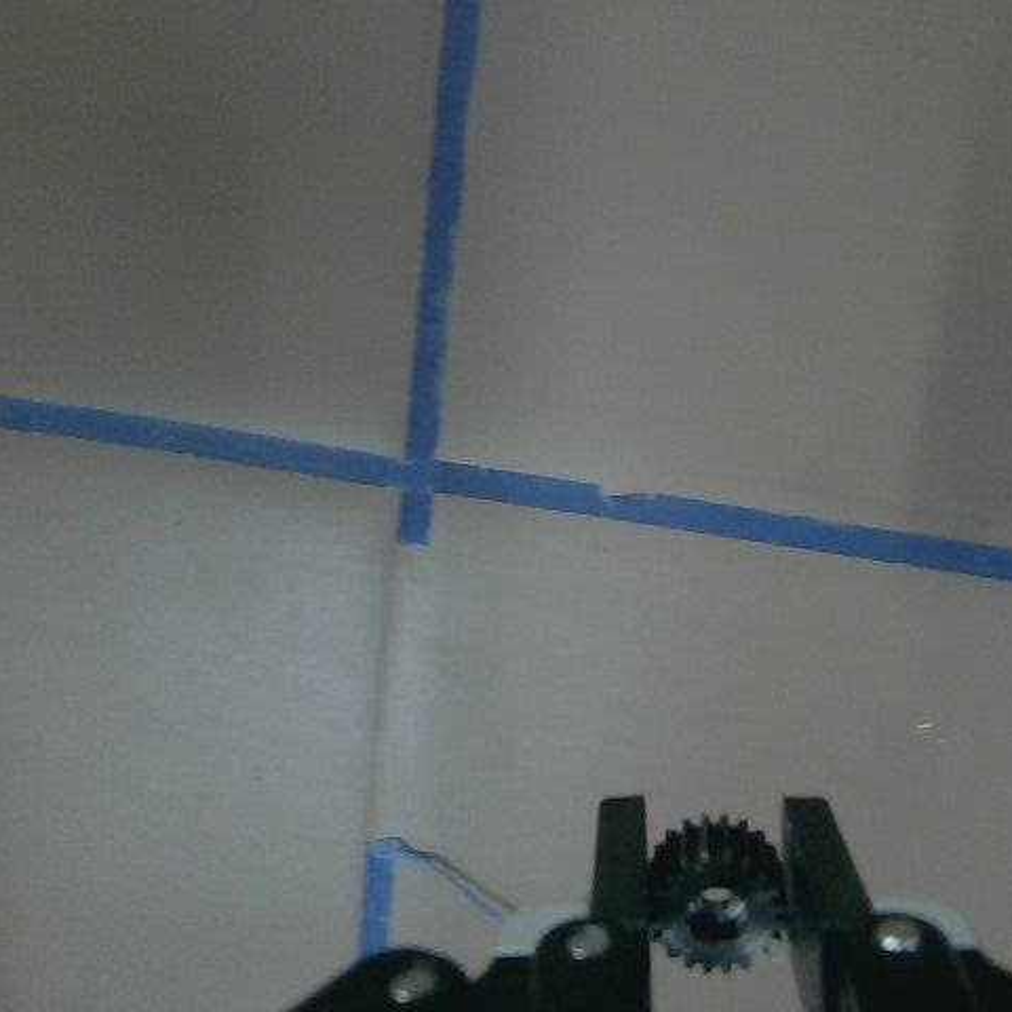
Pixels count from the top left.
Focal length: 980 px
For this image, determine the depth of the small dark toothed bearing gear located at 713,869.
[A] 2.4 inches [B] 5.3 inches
B
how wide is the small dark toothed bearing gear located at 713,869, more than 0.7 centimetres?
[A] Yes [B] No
A
